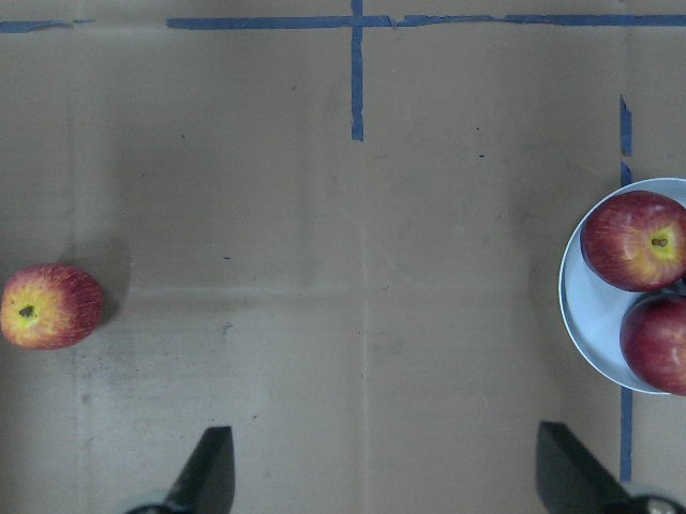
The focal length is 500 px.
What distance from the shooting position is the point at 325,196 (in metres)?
0.43

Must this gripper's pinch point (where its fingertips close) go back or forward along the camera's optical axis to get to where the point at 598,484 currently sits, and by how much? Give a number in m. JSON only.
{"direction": "back", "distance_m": 0.049}

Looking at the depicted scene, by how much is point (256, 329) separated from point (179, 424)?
10.7cm

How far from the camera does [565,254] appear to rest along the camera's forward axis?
41.2 cm

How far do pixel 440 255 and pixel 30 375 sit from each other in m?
0.37

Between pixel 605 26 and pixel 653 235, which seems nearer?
pixel 653 235

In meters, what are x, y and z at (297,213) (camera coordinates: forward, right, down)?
(0.428, -0.045, -0.035)

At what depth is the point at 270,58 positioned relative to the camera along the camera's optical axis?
0.43 metres

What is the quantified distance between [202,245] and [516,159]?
0.28 metres

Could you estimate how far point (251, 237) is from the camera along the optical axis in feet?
1.40

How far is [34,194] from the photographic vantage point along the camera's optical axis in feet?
1.40

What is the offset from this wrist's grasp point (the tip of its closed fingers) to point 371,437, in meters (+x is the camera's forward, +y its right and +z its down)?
(0.272, 0.008, 0.100)

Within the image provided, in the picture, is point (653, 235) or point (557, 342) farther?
point (557, 342)

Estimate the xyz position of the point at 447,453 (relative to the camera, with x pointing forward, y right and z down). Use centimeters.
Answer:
(43.3, 8.6, 17.5)

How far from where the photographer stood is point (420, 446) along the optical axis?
0.43 meters

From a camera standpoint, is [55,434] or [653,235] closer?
[653,235]

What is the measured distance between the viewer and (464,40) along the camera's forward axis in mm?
428

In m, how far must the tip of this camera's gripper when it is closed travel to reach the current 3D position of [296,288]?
0.28

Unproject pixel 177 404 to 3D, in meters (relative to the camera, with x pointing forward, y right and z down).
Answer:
(0.430, -0.149, 0.131)

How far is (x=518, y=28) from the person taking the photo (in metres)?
0.43

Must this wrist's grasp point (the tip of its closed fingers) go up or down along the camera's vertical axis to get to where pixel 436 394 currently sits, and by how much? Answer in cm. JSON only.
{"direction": "down", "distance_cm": 6.3}

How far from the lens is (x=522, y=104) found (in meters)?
0.43

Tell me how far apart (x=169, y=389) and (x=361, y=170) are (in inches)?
9.93

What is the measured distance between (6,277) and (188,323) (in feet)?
0.54

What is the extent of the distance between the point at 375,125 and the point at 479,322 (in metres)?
0.19
